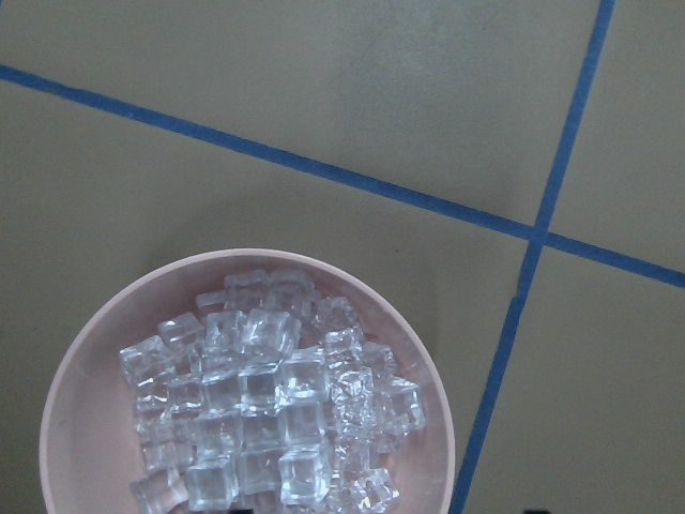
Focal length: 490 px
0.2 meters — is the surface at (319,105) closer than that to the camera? No.
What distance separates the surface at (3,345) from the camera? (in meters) 0.335 meters.
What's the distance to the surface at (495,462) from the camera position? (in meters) 0.339 meters.
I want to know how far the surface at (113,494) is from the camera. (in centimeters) 27.9 centimeters.
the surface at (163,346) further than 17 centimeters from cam Yes.
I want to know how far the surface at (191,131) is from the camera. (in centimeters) 33.9 centimeters.
